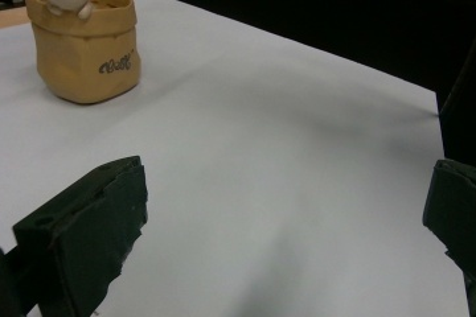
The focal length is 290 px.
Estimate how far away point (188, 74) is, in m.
0.326
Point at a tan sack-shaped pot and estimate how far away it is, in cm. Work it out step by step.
Pixel: (87, 56)
Edge pixels: (83, 19), (83, 102)
Apparent span = 102 − 19 = 83 px
True span ≈ 6.7 cm
Distance from the camera = focal length × true span ÷ apparent span = 290 × 6.7 ÷ 83 = 23.4 cm
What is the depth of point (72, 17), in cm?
20.6
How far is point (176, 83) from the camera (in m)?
0.307
